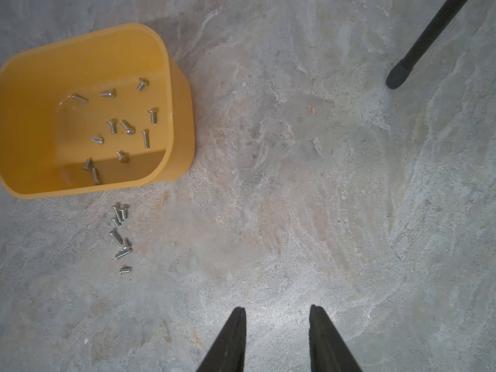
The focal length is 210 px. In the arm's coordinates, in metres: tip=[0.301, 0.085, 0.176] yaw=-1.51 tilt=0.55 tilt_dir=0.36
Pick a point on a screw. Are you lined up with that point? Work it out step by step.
Screw: pixel (130, 130)
Where the gripper would land: (303, 248)
Gap right in the image ~ -0.242 m
Gap up in the image ~ 0.148 m
Image right, in the arm's axes = (cos(yaw), sin(yaw)) = (cos(-1.51), sin(-1.51)) = (0.061, -0.998)
Image up, in the arm's axes = (-sin(yaw), cos(yaw)) = (0.998, 0.061)
Move = gap right * image right + gap up * image up = -0.242 * (0.061, -0.998) + 0.148 * (0.998, 0.061) = (0.133, 0.251) m
New position = tip + move = (0.301, 0.085) + (0.133, 0.251) = (0.434, 0.336) m
Distance to move = sqrt(0.133**2 + 0.251**2) = 0.284 m
Lined up (within 0.02 m)? 0.284 >= 0.02, so no
